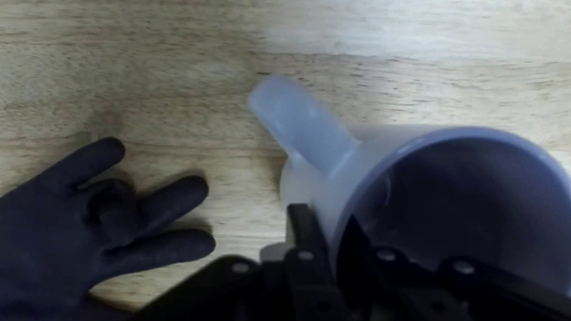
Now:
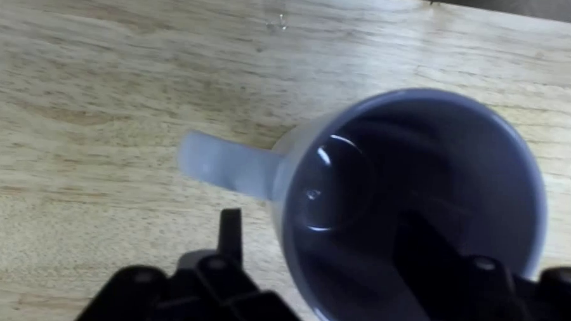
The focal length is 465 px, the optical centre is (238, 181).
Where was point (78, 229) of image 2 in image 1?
[3, 69]
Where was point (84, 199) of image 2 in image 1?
[6, 39]
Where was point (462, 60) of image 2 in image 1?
out of view
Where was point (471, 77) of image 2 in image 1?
out of view
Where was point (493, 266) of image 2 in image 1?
on the gripper
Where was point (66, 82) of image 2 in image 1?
out of view
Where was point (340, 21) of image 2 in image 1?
out of view
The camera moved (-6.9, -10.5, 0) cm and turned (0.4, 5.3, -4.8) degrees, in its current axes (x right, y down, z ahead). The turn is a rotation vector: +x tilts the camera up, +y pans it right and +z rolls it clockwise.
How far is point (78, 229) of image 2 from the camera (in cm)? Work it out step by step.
In image 1: (3, 69)
Lens distortion: small
With the camera's turn undone = (3, 69) rotated by (-0.4, -5.3, 4.8) degrees = (-42, 45)
Disparity in y = 45 - 229 = -184 px
Pixels from centre = 45 - 181 = -136 px
Depth = (focal length × move down - pixels from centre × move ahead) / disparity = (465 × (-10.5) - (-136) × 0) / (-184) = (-4882.5 - 0) / (-184) = -4882.5 / (-184) = 26.5 cm
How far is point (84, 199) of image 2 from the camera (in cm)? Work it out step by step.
In image 1: (6, 39)
Lens distortion: small
With the camera's turn undone = (6, 39) rotated by (-0.4, -5.3, 4.8) degrees = (-36, 14)
Disparity in y = 14 - 199 = -185 px
Pixels from centre = 14 - 181 = -167 px
Depth = (focal length × move down - pixels from centre × move ahead) / disparity = (465 × (-10.5) - (-167) × 0) / (-185) = (-4882.5 - 0) / (-185) = -4882.5 / (-185) = 26.4 cm
